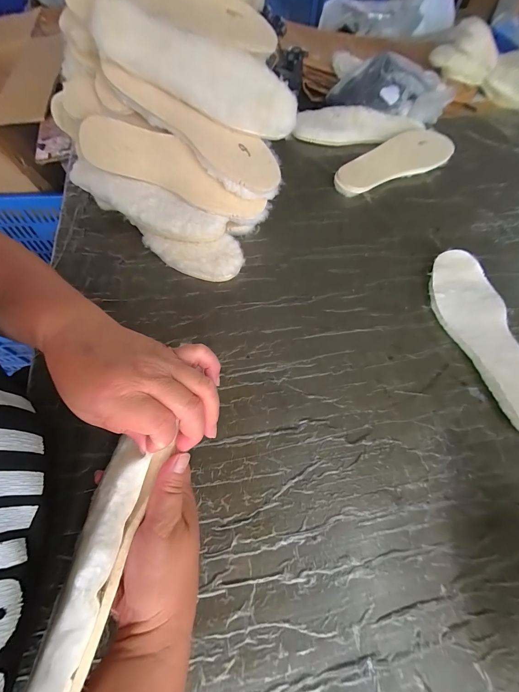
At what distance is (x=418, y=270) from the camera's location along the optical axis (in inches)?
17.71

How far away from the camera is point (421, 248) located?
18.40 inches

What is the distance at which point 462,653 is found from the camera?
24.4cm

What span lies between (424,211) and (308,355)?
0.365 meters

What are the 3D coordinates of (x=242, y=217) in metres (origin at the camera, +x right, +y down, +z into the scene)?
(-0.026, -0.194, 0.425)

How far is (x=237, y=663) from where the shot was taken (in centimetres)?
23.5

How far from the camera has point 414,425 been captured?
0.338 m

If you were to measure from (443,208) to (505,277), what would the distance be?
0.549 feet

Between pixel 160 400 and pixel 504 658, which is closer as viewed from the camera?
pixel 160 400

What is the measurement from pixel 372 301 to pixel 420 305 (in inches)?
2.74

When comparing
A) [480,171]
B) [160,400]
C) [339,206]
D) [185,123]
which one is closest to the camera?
[160,400]

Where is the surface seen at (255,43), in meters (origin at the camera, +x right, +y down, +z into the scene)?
(-0.006, -0.422, 0.396)

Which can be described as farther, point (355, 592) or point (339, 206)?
point (339, 206)

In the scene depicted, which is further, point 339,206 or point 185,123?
point 339,206

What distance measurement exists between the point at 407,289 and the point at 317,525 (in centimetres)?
34.9

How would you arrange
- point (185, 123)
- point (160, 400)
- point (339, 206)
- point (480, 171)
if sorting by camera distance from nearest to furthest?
point (160, 400) < point (185, 123) < point (339, 206) < point (480, 171)

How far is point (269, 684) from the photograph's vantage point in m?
0.231

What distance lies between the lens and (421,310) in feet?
1.350

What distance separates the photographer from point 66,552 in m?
0.263

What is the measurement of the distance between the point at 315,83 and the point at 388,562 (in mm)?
875

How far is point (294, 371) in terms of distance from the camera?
0.364 m

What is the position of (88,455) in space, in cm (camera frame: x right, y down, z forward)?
(-18.3, 11.7, 30.2)

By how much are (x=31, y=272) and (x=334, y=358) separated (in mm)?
340
